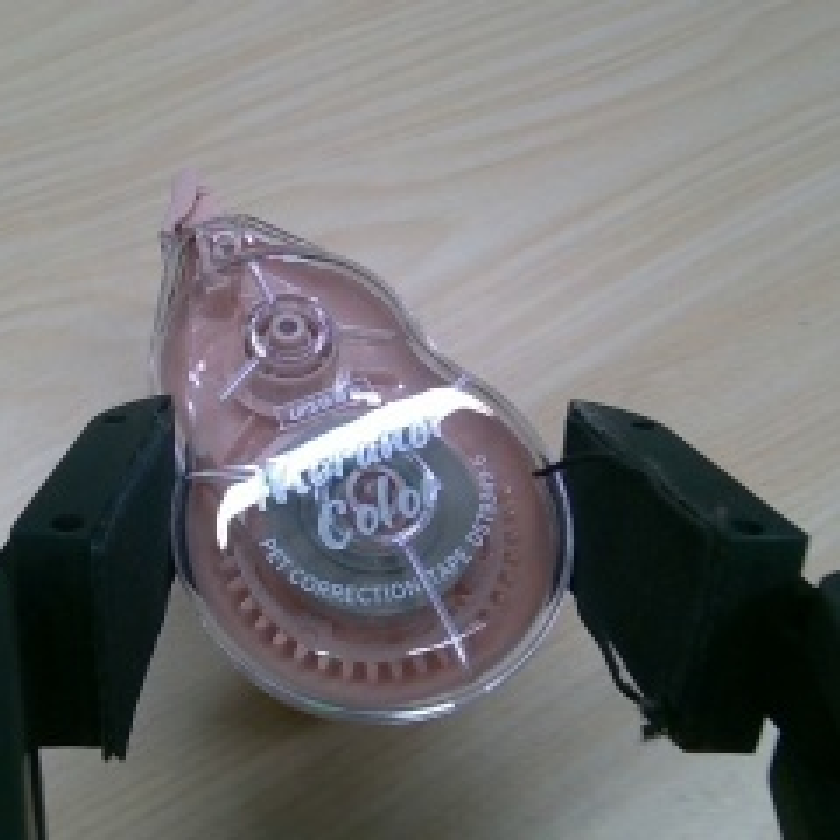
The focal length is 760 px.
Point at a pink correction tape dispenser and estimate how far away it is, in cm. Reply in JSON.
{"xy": [372, 526], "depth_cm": 8.8}
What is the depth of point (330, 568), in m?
0.087
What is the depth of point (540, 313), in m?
0.174
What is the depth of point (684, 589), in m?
0.074
